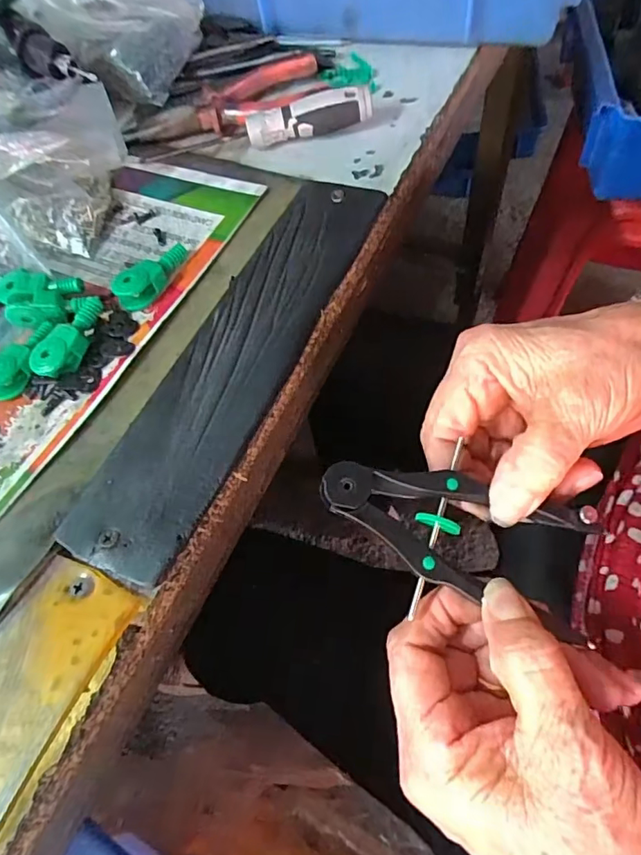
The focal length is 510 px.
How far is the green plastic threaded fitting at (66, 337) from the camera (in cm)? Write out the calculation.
Edge pixels: (100, 298), (37, 376)
True size ≈ 5.0 cm
Size in pixels = √((100 - 37)² + (376 - 298)²) = 100 px
Distance = focal length · true size / size in pixels = 510 · 5.0 / 100 = 25.5 cm
